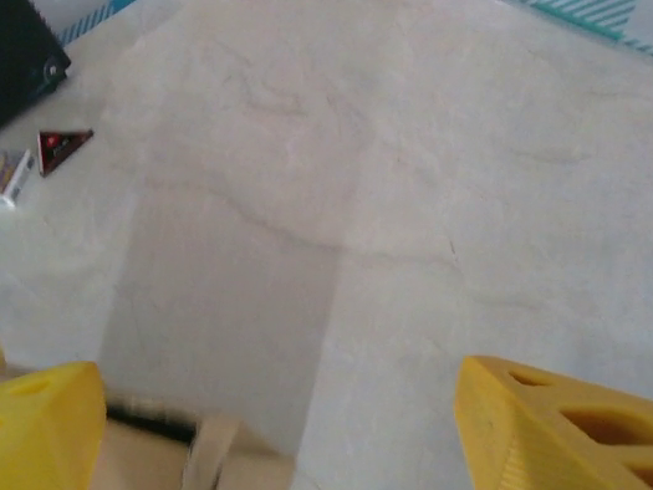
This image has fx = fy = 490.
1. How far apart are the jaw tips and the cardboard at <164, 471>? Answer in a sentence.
Measured at the fingertips, my distance to the cardboard at <164, 471> is 11.3 cm.
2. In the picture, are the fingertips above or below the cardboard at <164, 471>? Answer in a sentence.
In the picture, the fingertips are above the cardboard at <164, 471>.
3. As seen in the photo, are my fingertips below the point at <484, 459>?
No.
